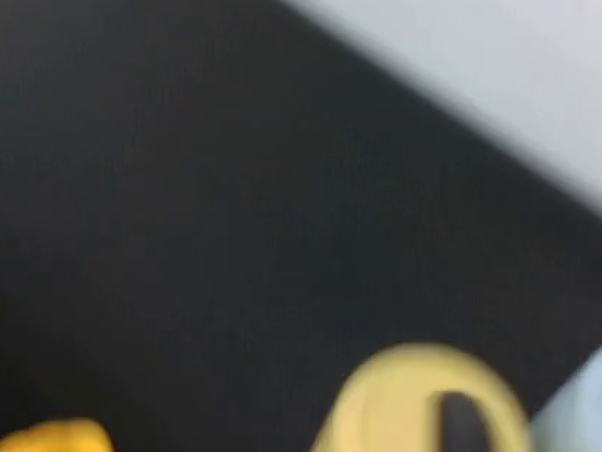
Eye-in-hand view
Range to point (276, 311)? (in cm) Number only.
42.0

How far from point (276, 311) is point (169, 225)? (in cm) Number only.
6.9

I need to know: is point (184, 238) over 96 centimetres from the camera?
no

